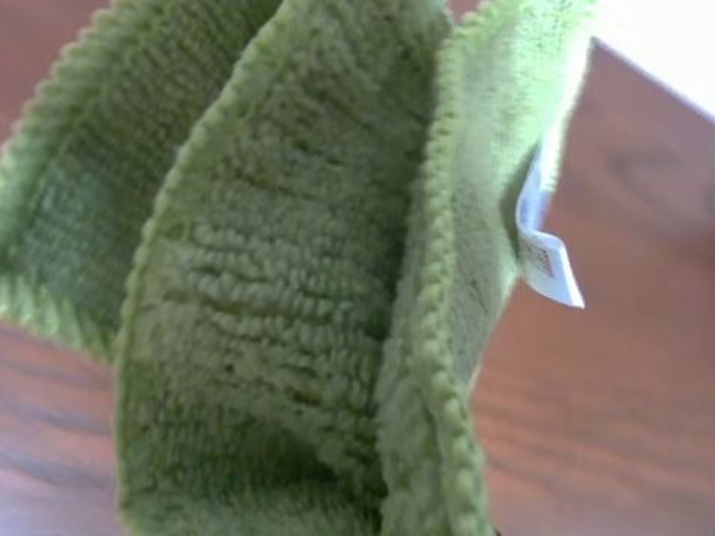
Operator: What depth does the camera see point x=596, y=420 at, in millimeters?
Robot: 326 mm
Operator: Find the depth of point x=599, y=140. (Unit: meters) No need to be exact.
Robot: 0.37 m
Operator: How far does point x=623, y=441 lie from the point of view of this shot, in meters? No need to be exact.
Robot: 0.34 m
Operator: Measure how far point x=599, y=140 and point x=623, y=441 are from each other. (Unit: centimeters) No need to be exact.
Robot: 23 cm
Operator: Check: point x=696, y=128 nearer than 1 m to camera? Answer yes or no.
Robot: yes
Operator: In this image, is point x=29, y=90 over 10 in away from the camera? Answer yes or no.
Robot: no
